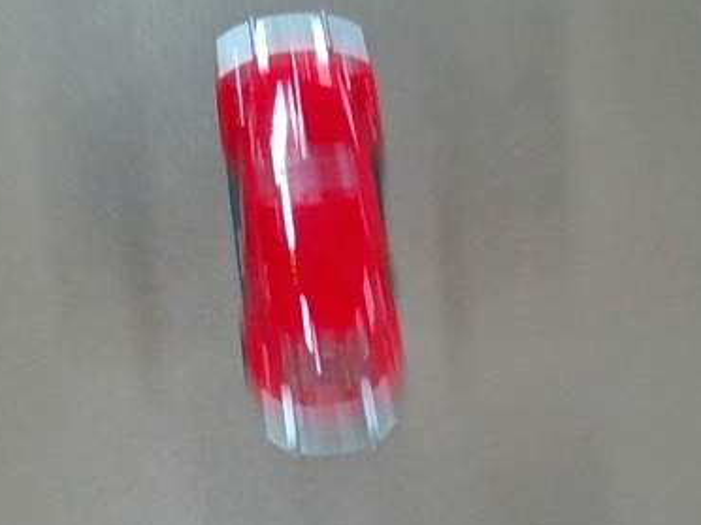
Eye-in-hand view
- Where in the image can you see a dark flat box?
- Not in frame
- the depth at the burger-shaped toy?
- No burger-shaped toy visible
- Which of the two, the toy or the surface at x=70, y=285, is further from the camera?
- The surface at x=70, y=285
